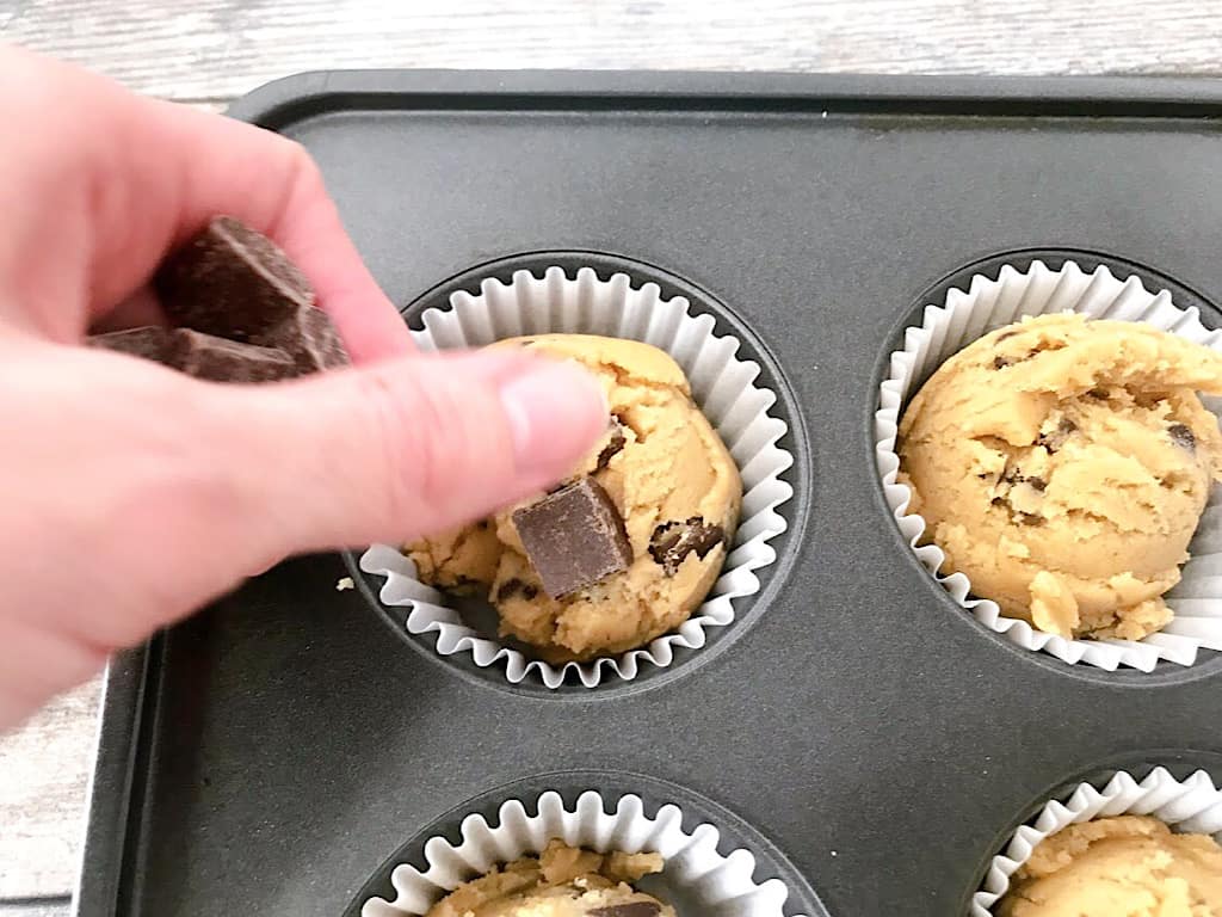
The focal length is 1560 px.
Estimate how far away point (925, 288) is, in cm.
25.8
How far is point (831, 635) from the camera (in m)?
0.238
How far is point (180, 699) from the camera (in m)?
0.235
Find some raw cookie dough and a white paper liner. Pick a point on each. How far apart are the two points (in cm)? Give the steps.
Raw cookie dough: pixel (647, 497), depth ≈ 24.5 cm
White paper liner: pixel (713, 399), depth ≈ 26.7 cm
Offset in the image plane ≈ 2.0 cm
Depth offset = 26.7 − 24.5 = 2.2 cm
Distance = √(offset in the image plane² + depth offset²) = √(2.0² + 2.2²) = 3.0 cm
